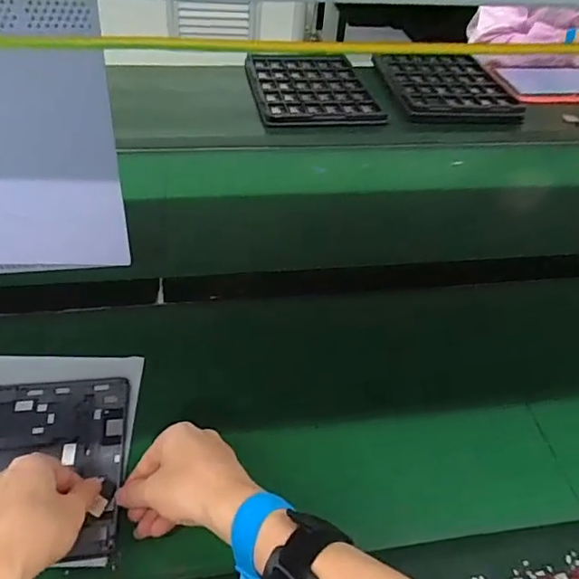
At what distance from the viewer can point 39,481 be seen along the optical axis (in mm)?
369

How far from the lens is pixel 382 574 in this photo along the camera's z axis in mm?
292

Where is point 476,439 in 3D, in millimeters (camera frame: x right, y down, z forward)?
(206, 165, 579)

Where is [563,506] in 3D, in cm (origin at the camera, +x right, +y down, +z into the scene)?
(25.7, 20.4, 49.3)

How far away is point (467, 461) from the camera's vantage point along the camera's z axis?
1.910 ft

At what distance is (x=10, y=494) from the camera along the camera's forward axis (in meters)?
0.354

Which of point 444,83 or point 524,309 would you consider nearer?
point 524,309

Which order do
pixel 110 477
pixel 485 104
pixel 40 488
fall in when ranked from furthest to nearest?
1. pixel 485 104
2. pixel 110 477
3. pixel 40 488

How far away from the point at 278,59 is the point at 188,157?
0.422 meters

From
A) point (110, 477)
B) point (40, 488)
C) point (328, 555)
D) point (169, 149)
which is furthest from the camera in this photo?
point (169, 149)

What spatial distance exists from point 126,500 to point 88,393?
0.129 meters

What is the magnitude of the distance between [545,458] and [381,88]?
2.484 feet

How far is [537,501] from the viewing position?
20.23 inches

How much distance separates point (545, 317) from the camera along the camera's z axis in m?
0.742

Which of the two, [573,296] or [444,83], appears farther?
[444,83]

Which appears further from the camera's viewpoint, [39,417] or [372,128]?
[372,128]

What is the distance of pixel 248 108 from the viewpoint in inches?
36.74

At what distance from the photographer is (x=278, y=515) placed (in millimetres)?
327

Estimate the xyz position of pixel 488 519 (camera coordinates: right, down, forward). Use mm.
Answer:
(209, 241, 550)

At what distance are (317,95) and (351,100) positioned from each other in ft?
0.222

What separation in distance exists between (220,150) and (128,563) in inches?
24.57

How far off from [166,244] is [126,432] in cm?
35.2

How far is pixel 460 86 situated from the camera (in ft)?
3.445
